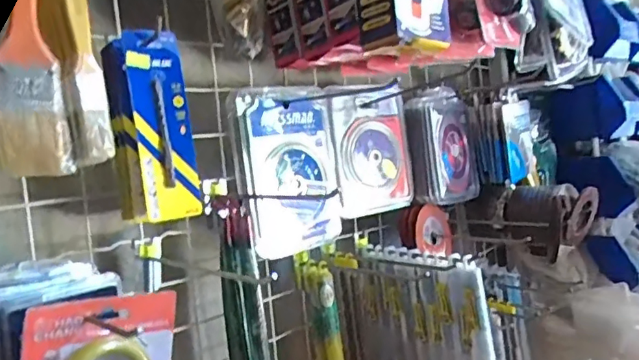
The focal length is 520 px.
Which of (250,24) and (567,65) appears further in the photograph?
(567,65)

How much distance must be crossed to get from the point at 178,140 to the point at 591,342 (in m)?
0.795

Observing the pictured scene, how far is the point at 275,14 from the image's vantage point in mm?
603

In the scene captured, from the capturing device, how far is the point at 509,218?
844 mm

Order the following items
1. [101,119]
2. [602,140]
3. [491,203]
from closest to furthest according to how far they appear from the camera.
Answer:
[101,119]
[491,203]
[602,140]

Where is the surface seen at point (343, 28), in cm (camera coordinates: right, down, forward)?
(2.4, -15.1, 51.9)

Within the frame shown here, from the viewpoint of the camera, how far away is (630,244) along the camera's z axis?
100.6 centimetres

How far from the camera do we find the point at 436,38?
20.23 inches

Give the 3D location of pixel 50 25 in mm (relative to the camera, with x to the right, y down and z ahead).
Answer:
(-212, -122, 410)

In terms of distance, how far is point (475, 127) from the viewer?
2.779 ft

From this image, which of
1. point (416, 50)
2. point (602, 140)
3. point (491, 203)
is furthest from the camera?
point (602, 140)

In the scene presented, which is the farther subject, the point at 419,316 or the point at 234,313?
the point at 419,316

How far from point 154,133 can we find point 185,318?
8.72 inches

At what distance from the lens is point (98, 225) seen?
1.741ft

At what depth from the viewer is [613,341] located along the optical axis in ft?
2.870

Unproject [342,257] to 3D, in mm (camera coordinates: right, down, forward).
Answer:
(30, 100, 675)

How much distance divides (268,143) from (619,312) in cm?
66.5

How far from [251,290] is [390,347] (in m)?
0.248

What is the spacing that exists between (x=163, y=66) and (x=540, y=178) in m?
0.740

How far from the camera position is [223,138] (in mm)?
584

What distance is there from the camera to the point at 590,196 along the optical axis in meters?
0.813

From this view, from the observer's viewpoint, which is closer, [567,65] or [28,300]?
[28,300]

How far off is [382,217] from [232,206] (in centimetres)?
27.3
